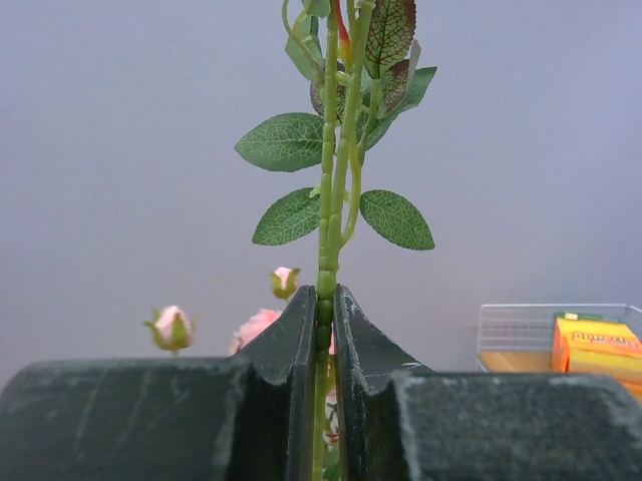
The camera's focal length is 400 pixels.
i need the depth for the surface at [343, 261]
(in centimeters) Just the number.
54.6
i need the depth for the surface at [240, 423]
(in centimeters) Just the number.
3.4
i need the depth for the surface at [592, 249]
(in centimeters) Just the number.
53.6
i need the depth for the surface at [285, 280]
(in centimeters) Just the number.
40.0
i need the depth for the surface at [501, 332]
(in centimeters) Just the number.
54.0
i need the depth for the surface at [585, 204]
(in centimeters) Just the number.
52.7
